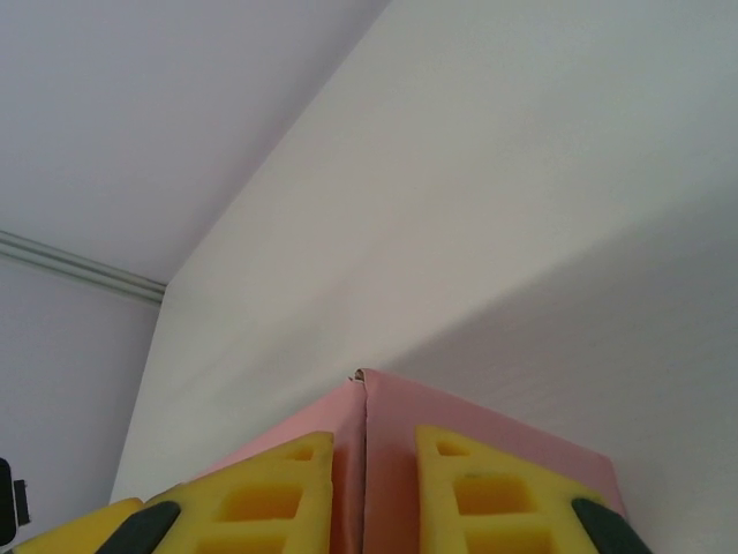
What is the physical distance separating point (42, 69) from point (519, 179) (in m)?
0.576

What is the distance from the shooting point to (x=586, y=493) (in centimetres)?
6.6

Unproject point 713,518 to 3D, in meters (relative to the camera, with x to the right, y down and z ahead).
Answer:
(0.093, 0.066, 0.121)

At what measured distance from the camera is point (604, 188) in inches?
7.14

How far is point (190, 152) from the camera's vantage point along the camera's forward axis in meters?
0.640

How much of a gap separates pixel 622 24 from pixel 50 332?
2.838 feet

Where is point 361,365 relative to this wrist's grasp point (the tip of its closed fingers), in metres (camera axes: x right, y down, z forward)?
(-0.007, 0.018, 0.178)

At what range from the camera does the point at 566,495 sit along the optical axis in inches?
2.55

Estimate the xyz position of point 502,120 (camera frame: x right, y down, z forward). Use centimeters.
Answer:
(7.1, -8.5, 24.5)

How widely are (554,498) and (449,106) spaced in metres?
0.267

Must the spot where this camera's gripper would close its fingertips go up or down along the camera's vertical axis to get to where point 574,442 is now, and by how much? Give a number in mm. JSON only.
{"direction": "down", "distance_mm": 23}

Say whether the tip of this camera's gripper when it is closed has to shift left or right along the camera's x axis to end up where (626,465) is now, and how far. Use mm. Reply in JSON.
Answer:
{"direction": "right", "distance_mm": 80}

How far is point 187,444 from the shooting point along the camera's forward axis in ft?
1.528

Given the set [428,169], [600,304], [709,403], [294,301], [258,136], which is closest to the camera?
[709,403]

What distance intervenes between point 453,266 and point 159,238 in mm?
702

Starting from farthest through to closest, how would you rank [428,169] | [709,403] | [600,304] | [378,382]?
[428,169], [600,304], [709,403], [378,382]

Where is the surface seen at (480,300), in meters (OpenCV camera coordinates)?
(0.052, 0.012, 0.214)

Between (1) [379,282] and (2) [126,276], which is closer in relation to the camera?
(1) [379,282]

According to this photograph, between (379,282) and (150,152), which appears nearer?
(379,282)

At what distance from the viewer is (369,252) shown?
309mm

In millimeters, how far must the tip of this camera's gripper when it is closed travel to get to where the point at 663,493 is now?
98

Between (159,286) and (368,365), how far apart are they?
73.6 centimetres

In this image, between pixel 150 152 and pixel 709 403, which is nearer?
pixel 709 403

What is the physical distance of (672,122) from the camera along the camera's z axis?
168 millimetres

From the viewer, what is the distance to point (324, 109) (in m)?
0.472

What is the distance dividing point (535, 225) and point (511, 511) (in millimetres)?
155

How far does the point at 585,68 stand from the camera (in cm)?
21.0
